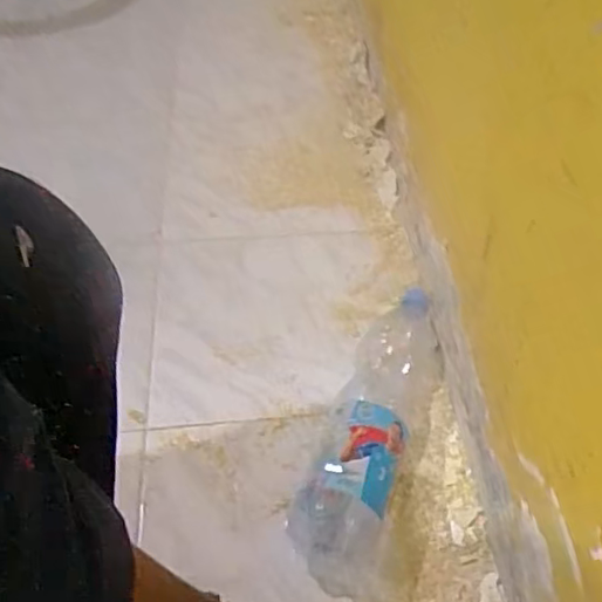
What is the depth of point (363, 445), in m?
0.715
